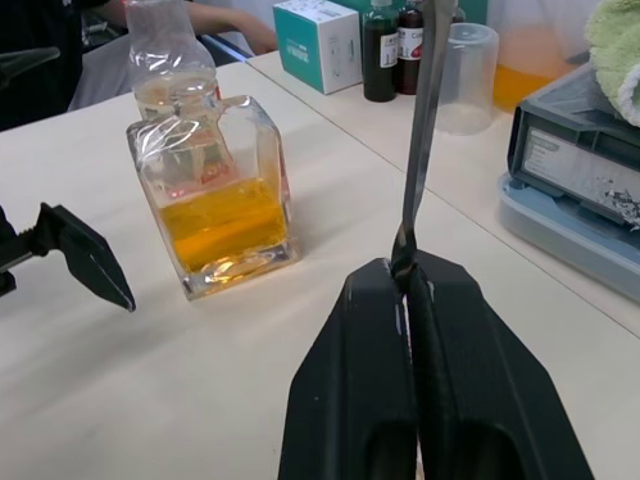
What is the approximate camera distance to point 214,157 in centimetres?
31.1

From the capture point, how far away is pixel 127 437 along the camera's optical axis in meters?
0.29

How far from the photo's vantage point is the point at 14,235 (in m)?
0.24

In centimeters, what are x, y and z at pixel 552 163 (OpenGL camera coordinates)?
(16.9, 5.6, -35.6)

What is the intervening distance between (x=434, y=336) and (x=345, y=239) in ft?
1.09

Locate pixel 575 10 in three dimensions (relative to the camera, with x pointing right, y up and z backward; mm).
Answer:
(228, 205, -432)

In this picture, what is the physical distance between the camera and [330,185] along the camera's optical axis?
1.492 ft

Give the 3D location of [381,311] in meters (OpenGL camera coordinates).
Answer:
(0.009, -0.010, -0.072)

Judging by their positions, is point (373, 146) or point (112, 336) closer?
point (112, 336)

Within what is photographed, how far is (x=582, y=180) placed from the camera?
0.34 m

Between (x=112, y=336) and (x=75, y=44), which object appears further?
(x=75, y=44)

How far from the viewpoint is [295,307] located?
13.92 inches

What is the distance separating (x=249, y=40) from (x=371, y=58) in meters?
0.70

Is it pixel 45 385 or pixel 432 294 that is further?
pixel 45 385

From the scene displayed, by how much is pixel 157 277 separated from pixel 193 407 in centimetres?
12.0

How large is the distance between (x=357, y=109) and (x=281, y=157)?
25.9cm

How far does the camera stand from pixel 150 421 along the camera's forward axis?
296 millimetres

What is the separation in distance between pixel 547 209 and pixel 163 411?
0.947ft

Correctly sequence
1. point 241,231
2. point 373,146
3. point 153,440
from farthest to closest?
point 373,146
point 241,231
point 153,440

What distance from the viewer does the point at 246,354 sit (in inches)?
12.86

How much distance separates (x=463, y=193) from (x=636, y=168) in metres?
0.15

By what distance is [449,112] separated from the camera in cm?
49.2

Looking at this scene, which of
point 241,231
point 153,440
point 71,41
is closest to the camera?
point 153,440
